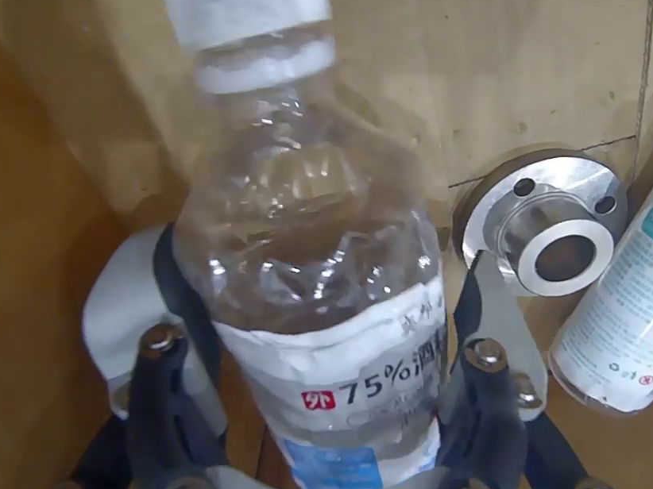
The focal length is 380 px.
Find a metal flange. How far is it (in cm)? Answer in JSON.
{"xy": [548, 213], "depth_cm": 11.7}
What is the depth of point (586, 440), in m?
0.15
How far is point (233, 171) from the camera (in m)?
0.08
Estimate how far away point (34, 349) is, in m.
0.10
